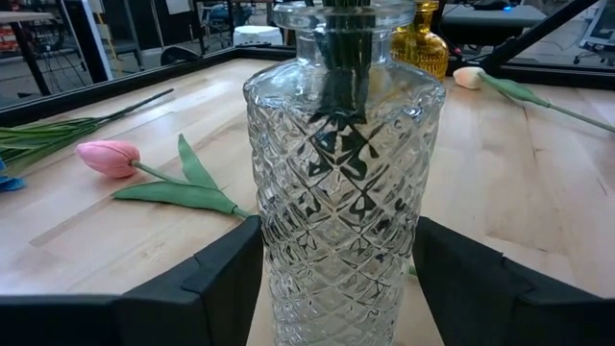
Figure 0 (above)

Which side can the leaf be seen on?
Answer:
left
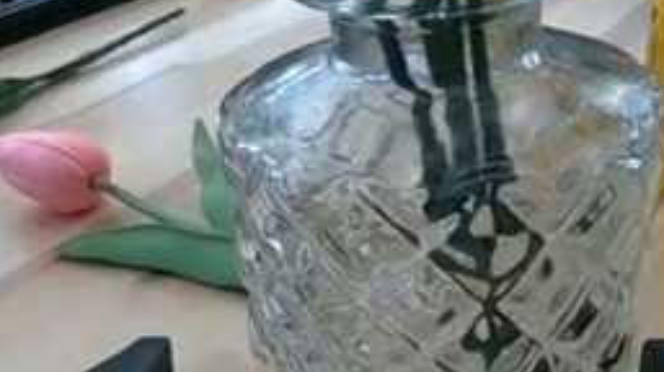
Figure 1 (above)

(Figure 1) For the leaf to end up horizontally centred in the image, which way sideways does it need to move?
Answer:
right
